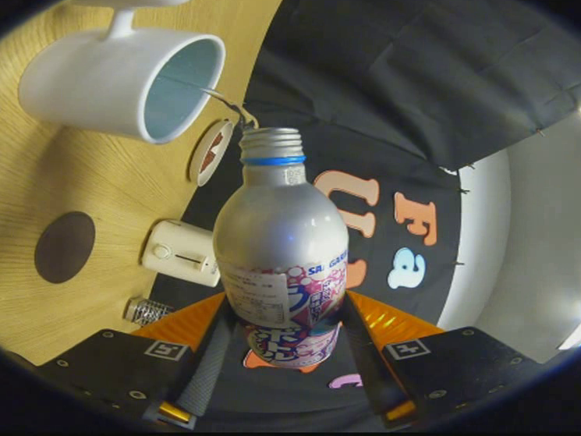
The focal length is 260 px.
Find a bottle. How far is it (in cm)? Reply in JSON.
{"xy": [279, 235], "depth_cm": 9.8}
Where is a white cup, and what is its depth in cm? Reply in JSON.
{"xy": [116, 79], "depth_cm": 8.8}
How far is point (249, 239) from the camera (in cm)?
10.0
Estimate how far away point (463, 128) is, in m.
0.82
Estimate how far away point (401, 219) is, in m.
1.02
